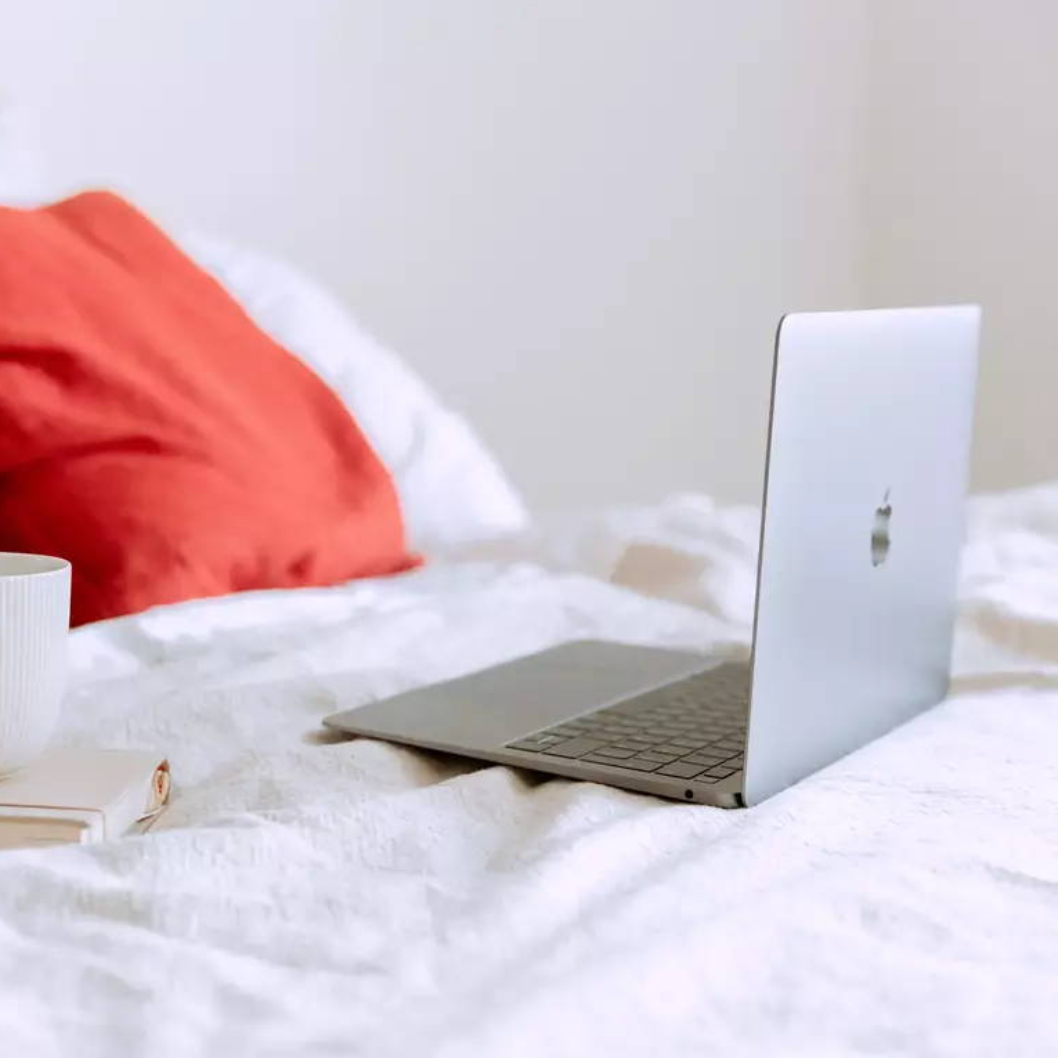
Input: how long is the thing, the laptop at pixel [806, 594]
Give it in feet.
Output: 0.8
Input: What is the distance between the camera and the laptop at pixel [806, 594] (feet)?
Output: 3.5
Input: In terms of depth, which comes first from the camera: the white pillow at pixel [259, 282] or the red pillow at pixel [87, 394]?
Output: red pillow
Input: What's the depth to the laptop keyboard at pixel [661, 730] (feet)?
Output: 3.7
